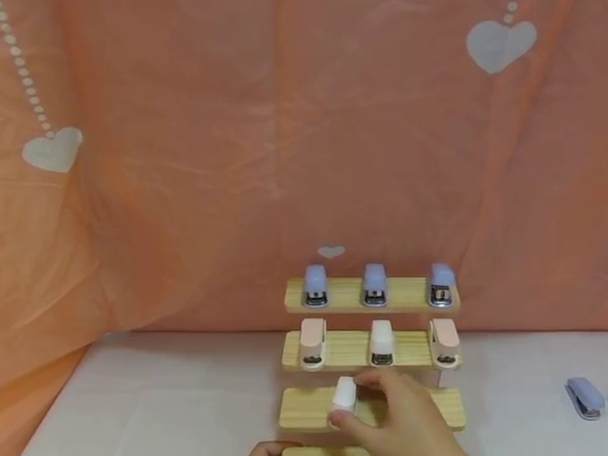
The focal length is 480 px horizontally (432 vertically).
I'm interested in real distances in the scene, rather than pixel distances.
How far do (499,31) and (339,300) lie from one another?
12.95 inches

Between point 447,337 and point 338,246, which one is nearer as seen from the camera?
point 447,337

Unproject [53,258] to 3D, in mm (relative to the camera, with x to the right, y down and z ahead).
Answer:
(-263, 39, 550)

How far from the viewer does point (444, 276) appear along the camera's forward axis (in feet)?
1.656

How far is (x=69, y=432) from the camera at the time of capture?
607 mm

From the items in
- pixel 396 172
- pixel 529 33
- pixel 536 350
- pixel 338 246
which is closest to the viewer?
pixel 529 33

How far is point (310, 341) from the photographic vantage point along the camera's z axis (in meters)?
0.496

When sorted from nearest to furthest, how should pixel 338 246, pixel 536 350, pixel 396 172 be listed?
pixel 396 172 < pixel 338 246 < pixel 536 350

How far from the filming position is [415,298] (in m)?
0.533

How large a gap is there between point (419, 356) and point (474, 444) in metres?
0.161

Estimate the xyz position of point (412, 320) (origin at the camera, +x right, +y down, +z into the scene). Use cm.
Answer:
(12.6, 11.9, 53.1)

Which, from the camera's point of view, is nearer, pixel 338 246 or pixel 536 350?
pixel 338 246

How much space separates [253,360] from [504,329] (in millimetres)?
376

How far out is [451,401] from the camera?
19.59 inches

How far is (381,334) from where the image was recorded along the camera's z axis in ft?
1.633

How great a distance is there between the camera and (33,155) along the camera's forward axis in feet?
1.585

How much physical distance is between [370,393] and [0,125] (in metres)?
0.449

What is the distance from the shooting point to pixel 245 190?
1.600 ft

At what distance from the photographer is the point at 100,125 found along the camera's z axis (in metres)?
0.488

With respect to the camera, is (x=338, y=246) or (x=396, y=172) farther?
(x=338, y=246)

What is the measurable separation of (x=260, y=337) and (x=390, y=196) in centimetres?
37.1

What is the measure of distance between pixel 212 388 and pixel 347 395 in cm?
25.1

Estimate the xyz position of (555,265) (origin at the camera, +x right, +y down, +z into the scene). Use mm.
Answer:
(325, 55, 576)
